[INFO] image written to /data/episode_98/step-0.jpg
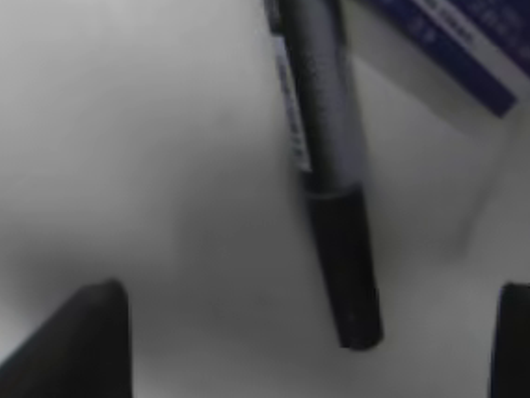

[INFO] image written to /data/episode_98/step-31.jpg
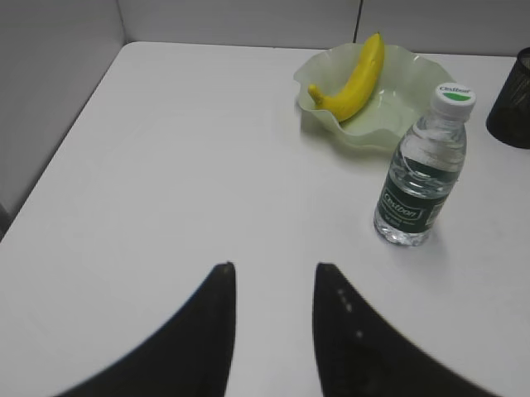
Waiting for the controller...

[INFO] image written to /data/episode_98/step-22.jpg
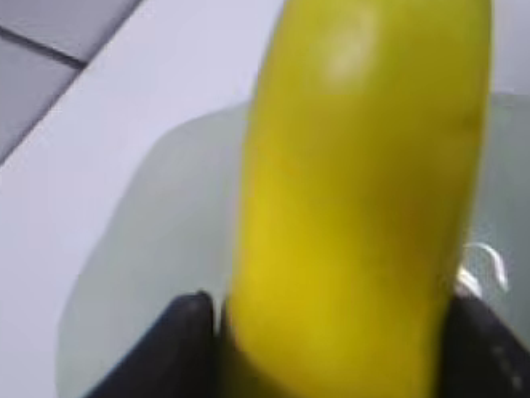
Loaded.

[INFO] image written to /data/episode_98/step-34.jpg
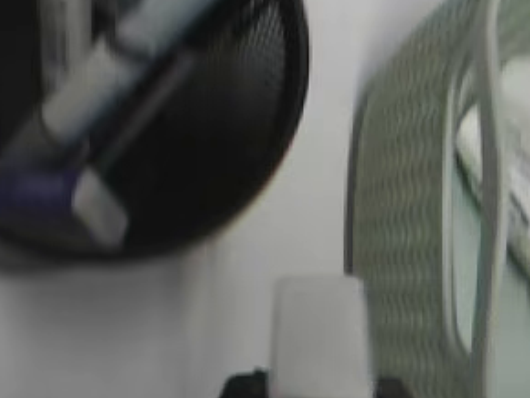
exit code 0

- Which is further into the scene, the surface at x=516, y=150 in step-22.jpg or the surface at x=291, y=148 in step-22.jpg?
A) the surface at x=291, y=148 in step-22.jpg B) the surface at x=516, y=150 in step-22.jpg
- B
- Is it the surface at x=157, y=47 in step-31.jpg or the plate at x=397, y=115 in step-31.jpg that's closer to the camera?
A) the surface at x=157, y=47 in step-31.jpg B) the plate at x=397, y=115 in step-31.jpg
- B
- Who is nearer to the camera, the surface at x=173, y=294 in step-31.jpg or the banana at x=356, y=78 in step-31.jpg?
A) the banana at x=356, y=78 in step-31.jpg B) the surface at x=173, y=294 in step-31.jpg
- B
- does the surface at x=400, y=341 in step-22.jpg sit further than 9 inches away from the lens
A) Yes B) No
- B
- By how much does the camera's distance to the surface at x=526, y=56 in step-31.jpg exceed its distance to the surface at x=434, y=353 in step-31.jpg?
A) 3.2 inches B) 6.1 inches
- B
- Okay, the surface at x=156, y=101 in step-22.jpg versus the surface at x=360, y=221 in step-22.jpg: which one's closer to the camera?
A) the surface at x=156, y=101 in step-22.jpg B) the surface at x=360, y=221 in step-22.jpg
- B
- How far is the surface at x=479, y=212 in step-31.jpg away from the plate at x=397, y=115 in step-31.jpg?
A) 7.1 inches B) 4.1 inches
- A
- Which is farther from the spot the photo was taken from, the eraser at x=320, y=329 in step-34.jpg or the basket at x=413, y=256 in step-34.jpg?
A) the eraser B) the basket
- B
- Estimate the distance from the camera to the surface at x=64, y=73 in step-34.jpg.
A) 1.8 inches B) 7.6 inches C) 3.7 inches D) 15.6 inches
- B
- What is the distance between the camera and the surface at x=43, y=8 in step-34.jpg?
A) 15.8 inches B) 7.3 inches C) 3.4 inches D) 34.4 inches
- B
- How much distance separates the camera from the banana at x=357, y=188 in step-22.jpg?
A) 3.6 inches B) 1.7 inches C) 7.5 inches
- A
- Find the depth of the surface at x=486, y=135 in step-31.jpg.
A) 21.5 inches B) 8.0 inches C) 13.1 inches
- A
